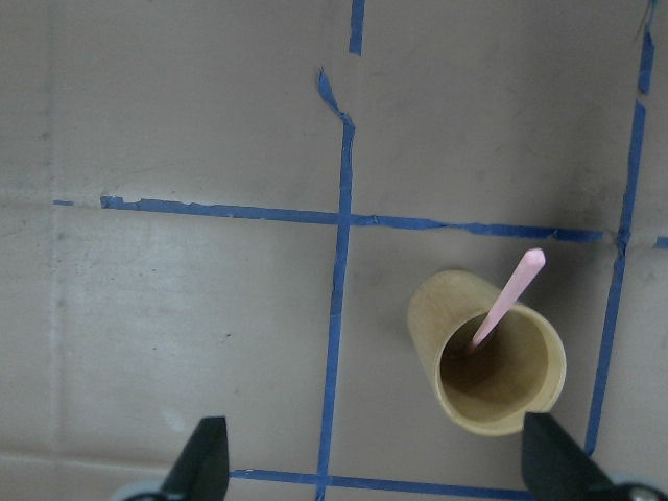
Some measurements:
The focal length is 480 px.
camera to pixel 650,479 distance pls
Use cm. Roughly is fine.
~44 centimeters
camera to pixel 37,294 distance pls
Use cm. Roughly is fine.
~43 centimeters
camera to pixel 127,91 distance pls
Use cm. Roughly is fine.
~40 centimeters
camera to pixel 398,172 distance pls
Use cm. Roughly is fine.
~41 centimeters
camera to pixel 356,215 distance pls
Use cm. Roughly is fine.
~41 centimeters
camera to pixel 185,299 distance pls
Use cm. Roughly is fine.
~42 centimeters
